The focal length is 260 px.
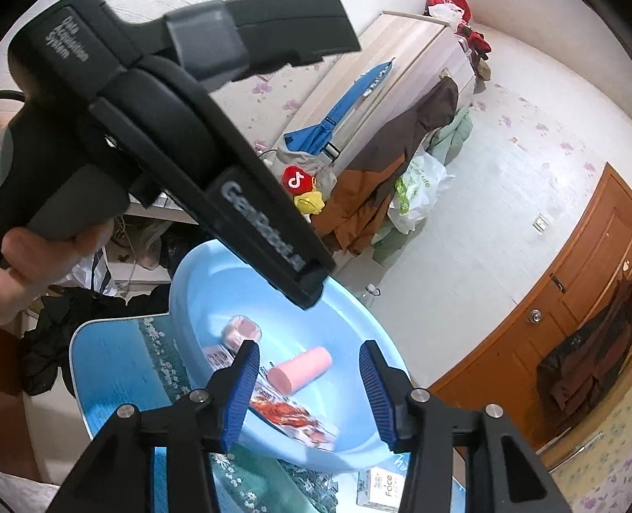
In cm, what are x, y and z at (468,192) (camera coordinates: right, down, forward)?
(90.0, -39.5, 132.4)

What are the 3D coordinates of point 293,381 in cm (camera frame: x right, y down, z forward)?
(-2.2, 12.6, 24.1)

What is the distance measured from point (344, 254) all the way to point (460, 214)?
0.76 m

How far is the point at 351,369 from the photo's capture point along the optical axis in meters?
0.29

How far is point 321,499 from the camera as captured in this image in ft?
0.52

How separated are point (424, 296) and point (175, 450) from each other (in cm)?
156.8

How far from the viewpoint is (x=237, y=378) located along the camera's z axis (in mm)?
88

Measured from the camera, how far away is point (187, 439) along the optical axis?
5.3 cm

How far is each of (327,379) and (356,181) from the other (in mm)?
854

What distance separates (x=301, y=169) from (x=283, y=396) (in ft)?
2.87

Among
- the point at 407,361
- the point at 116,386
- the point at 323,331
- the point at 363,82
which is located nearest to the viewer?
the point at 116,386

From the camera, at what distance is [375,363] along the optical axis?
96 millimetres

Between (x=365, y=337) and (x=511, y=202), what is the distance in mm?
1425

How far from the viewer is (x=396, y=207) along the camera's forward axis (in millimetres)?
1073

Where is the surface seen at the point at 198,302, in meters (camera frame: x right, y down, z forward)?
(-0.112, 0.042, 0.227)

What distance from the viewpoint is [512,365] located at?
41.54 inches

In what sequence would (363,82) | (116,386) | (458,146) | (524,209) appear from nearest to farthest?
(116,386) → (363,82) → (524,209) → (458,146)

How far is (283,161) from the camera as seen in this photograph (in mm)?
990

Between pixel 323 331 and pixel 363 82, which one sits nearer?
pixel 323 331

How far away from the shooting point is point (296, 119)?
3.936 ft

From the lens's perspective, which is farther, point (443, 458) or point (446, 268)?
point (446, 268)

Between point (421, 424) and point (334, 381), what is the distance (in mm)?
254

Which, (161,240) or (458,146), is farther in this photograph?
(458,146)
